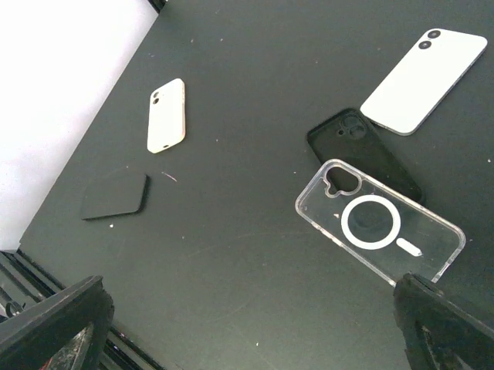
A puck slides from the phone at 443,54 horizontally toward the right border of the image. Will it go over the image's central vertical line?

no

Which way should I slide the picture under the crop box to centre the phone, right or left?

left

In the picture, is moving to the case at 387,230 from the centre a move away from or towards the left edge?

away from

